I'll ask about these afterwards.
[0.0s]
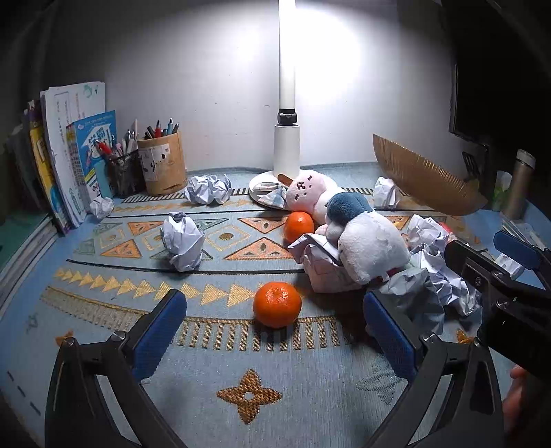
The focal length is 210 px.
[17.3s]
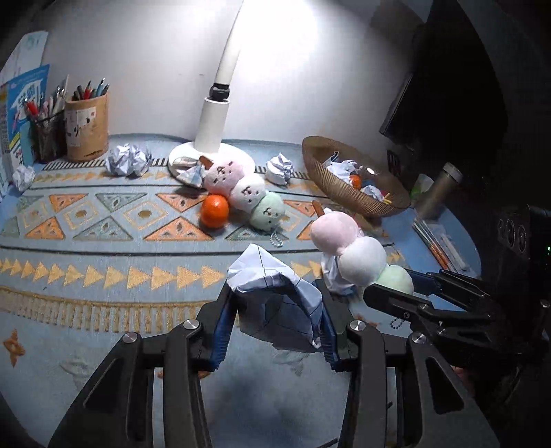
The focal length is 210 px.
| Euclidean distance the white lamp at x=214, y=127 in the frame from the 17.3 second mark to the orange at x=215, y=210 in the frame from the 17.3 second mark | 18.5 cm. |
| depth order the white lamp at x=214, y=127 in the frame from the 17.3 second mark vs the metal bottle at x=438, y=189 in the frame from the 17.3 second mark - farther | The metal bottle. |
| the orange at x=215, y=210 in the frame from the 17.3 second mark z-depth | 23.8 cm. |
